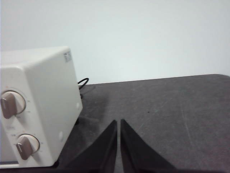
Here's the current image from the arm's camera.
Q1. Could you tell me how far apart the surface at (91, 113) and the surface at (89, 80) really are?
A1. approx. 0.27 m

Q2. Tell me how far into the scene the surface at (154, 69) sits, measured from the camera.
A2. approx. 0.70 m

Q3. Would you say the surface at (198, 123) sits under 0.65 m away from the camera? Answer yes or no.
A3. yes

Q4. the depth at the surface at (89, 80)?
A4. approx. 0.74 m

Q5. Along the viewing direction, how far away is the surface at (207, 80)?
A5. approx. 0.65 m

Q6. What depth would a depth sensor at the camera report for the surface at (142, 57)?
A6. approx. 0.69 m

